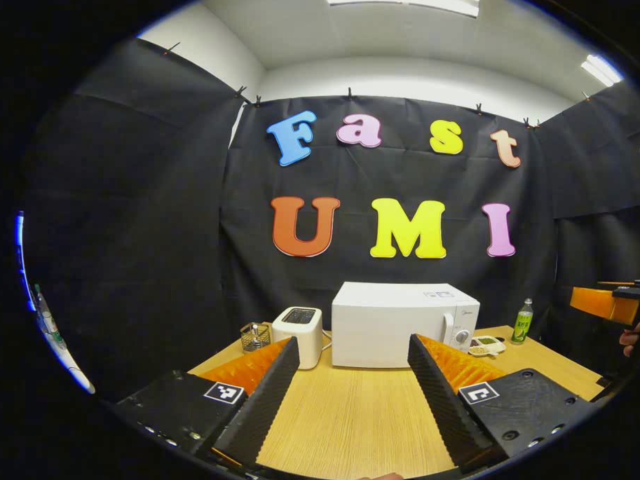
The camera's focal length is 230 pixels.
The shut microwave at (397, 324) from point (463, 347), distance? Reply in plain English.
Approximately 22.6 cm.

Distance of the shut microwave at (397, 324) from the lens? Reply in plain English.
Around 49.6 cm.

Need the camera-distance difference: point (406, 248) minus point (463, 347). Reply in plain English.
Roughly 45.0 cm.

Can you estimate how far point (345, 319) is from point (294, 208)? Reply in plain English.
It comes to 62.6 cm.

Calculate the distance from point (406, 248) to point (397, 404). Reply in plain English.
About 71.0 cm.

What's the camera's distance to point (481, 259)? Reply in plain English.
The camera is 81.9 cm from point (481, 259).

